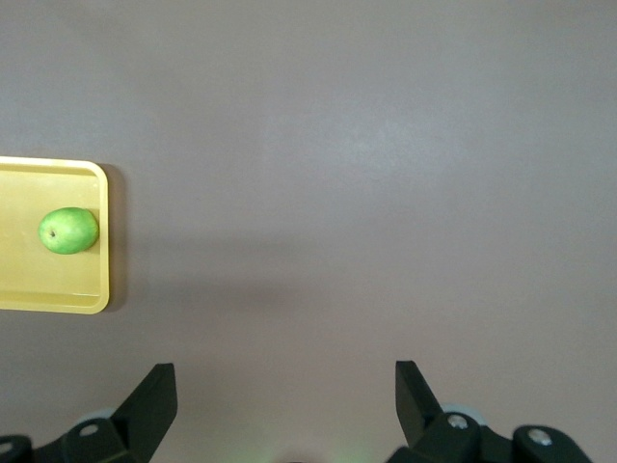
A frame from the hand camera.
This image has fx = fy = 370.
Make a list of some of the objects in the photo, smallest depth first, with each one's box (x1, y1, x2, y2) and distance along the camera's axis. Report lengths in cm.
1. green apple: [39, 207, 99, 255], 58.7 cm
2. yellow tray: [0, 156, 109, 314], 66.7 cm

